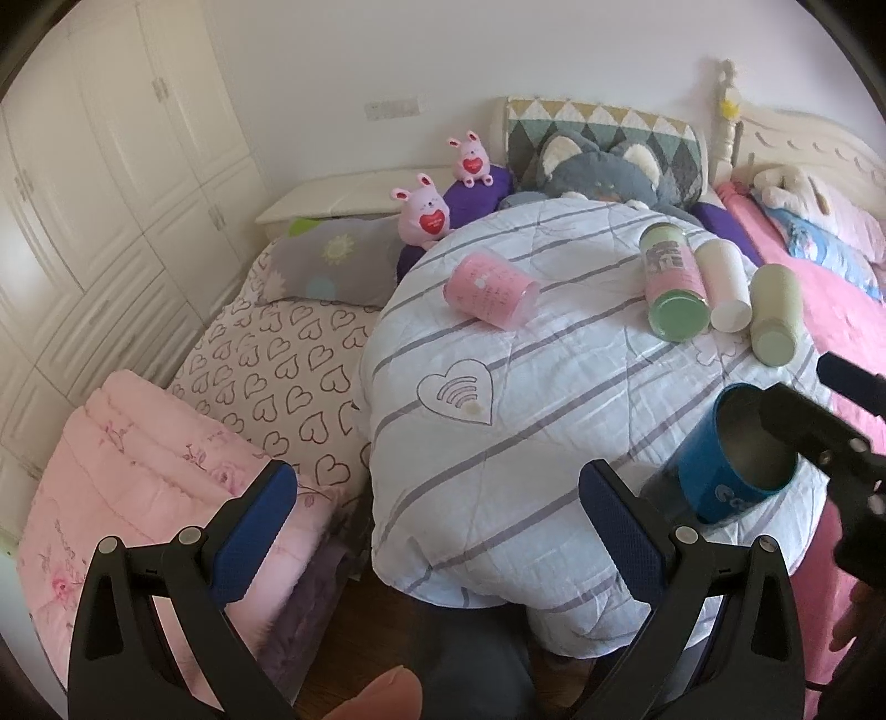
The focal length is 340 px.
The width of the pink cup at (487, 288) is 0.08 meters.
The segment joining the pink cup at (487, 288) and the plain white cup at (718, 258) has a length of 0.26 meters.
